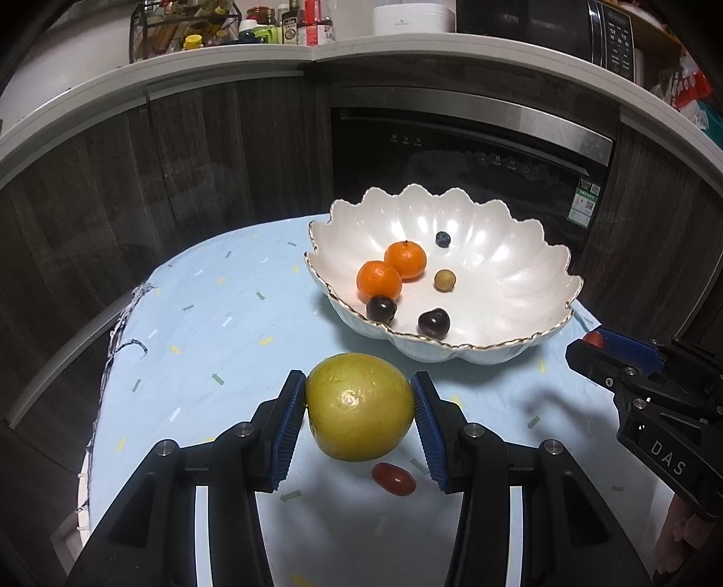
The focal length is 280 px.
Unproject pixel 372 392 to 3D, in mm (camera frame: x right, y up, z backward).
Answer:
(6, -29, -94)

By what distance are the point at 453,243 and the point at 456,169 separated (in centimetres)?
21.4

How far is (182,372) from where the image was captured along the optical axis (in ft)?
0.712

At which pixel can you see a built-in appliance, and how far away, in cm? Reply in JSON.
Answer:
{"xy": [475, 149], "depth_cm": 40.6}

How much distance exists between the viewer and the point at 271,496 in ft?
0.487

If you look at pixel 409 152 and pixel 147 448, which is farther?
pixel 409 152

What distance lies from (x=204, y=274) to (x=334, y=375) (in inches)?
12.10

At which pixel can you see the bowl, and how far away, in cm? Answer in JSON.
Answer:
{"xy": [520, 253], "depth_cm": 29.6}

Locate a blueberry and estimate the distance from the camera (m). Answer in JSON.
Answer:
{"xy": [443, 238], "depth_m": 0.343}

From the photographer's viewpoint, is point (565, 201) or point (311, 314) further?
point (565, 201)

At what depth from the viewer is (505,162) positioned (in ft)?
1.263

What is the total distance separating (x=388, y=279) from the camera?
0.249 m

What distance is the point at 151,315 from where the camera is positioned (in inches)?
10.53

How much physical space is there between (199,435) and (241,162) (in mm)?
503

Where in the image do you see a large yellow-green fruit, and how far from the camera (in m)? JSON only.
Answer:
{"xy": [360, 407], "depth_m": 0.090}

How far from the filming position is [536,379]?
0.204 meters

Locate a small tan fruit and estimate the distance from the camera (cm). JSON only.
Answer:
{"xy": [445, 279], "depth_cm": 27.4}

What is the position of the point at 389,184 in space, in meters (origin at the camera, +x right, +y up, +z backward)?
(0.075, 0.272, -0.567)

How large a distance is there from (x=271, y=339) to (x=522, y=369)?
9.20 inches

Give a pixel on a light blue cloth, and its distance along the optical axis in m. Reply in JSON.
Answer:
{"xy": [213, 316], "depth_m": 0.271}

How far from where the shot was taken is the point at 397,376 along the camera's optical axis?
105mm

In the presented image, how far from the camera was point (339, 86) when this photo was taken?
471 mm

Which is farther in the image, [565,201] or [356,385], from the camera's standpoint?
[565,201]
